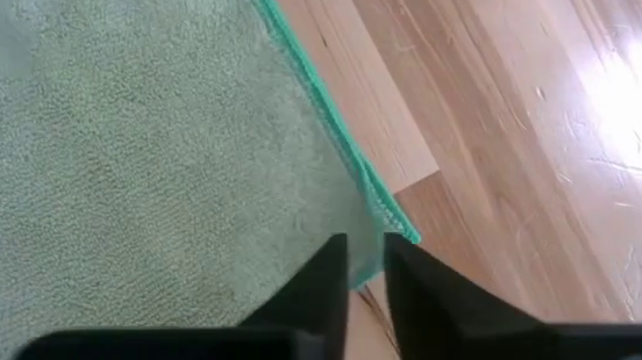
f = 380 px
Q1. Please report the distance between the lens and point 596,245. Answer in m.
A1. Point 596,245 sits about 0.164 metres away.

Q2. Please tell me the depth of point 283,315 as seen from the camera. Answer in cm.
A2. Somewhere near 6.1 centimetres.

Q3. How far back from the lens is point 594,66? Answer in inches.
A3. Around 6.9 inches.

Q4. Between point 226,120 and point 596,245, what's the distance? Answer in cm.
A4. Just about 17.0 centimetres.

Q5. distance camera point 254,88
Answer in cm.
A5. That's 14.6 centimetres.

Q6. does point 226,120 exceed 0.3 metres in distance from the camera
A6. no

